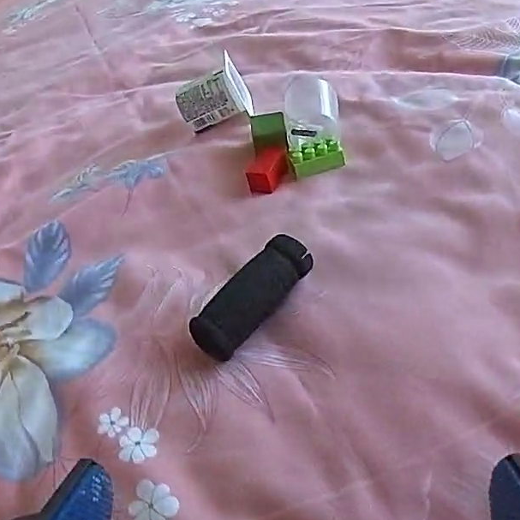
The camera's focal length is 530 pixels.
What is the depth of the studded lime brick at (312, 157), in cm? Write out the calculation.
Actual size ≈ 4.4 cm
Edges: (290, 164), (341, 149)
Size in pixels = sqrt((341 - 290)^2 + (164 - 149)^2) = 53 px
Distance = focal length * actual size / size in pixels = 530 * 4.4 / 53 = 44.0 cm
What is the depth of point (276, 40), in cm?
58.1
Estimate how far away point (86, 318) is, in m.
0.356
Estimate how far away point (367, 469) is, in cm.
25.7
